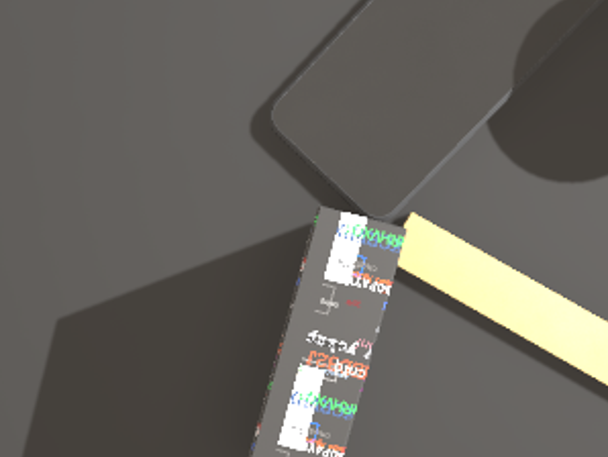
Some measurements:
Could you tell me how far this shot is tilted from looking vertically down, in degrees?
3
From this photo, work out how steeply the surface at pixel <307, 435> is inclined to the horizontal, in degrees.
0
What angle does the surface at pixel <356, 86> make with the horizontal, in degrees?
0
